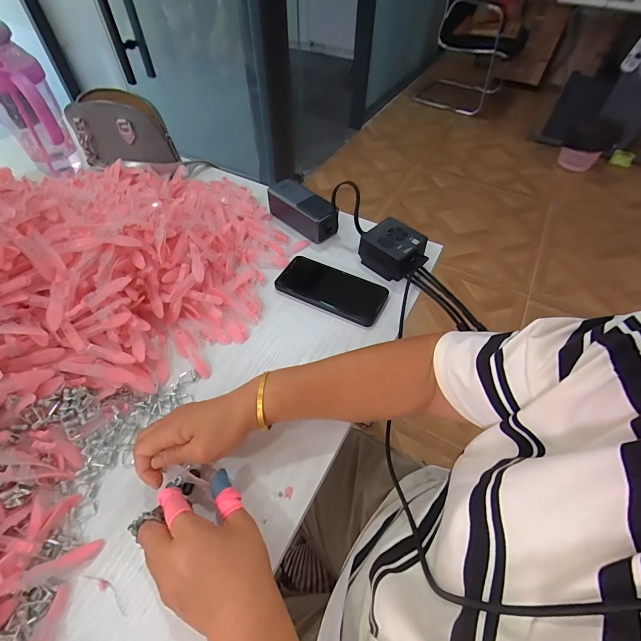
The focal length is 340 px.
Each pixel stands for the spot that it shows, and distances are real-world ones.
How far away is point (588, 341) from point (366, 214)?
84.73 inches

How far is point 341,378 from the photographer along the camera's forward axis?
0.339 m

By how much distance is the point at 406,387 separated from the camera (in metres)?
0.344

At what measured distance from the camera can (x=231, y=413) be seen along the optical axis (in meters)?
0.321

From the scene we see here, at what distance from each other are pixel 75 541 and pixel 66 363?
0.586ft

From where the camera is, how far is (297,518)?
0.326m

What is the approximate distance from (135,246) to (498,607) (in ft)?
1.622

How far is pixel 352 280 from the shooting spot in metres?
0.517

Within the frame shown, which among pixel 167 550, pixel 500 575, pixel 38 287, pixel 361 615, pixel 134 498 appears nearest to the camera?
pixel 500 575

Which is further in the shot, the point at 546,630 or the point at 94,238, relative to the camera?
the point at 94,238

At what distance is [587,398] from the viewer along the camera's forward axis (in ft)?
0.714

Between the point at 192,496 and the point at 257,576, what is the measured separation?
4.33 inches

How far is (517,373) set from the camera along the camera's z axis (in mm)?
269

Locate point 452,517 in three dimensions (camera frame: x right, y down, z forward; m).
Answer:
(0.107, 0.159, 0.274)

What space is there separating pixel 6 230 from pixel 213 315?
23.6cm

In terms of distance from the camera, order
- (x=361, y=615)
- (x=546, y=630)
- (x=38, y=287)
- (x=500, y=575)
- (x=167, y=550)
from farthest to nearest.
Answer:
(x=38, y=287)
(x=361, y=615)
(x=167, y=550)
(x=500, y=575)
(x=546, y=630)

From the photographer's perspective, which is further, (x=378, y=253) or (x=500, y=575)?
(x=378, y=253)

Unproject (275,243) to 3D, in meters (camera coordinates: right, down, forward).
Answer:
(-0.074, -0.125, 0.554)

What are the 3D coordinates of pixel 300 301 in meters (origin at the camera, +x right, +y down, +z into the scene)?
(-0.029, -0.028, 0.495)

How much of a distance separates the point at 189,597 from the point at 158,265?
0.358 m

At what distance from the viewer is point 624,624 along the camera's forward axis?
0.164m

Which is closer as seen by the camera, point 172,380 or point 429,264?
point 172,380

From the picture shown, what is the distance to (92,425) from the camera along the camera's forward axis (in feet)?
1.226
